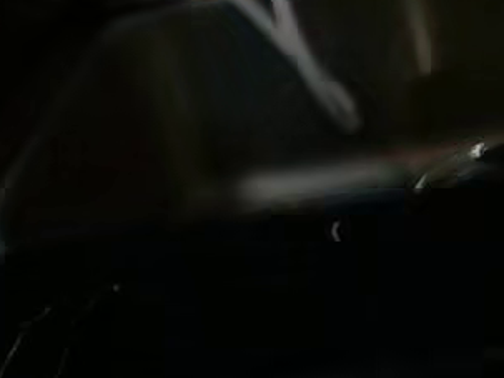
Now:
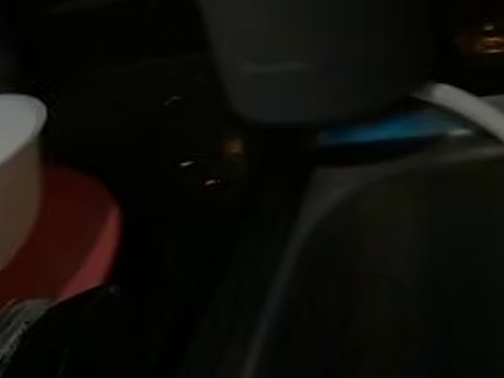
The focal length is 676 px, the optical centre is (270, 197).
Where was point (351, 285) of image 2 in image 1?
[134, 80]
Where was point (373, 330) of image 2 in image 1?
[152, 112]
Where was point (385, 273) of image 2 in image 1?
[157, 77]
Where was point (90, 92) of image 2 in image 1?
out of view
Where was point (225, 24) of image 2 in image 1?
out of view
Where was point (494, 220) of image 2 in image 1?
[221, 42]
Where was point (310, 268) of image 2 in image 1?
[104, 62]
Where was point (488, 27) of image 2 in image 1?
out of view
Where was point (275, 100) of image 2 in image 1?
out of view
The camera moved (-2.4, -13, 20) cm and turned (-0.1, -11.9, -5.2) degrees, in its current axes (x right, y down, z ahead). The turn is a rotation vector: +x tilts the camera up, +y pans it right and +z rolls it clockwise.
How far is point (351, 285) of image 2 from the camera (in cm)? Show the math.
Match in image 1: (134, 80)
Lens distortion: small
Without the rotation = (134, 80) rotated by (0.1, 11.9, 5.2) degrees = (287, 76)
Shift in y = 76 - 285 = -209 px
Pixels from centre = 76 - 197 = -121 px
Depth = (focal length * move down - pixels from centre * move ahead) / shift = (676 * (-13) - (-121) * 20) / (-209) = (-8788 - (-2420)) / (-209) = -6368 / (-209) = 30.5 cm
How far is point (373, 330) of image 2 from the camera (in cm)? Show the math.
Match in image 1: (152, 112)
Lens distortion: small
Without the rotation = (152, 112) rotated by (0.1, 11.9, 5.2) degrees = (301, 108)
Shift in y = 108 - 330 = -222 px
Pixels from centre = 108 - 197 = -89 px
Depth = (focal length * move down - pixels from centre * move ahead) / shift = (676 * (-13) - (-89) * 20) / (-222) = (-8788 - (-1780)) / (-222) = -7008 / (-222) = 31.6 cm
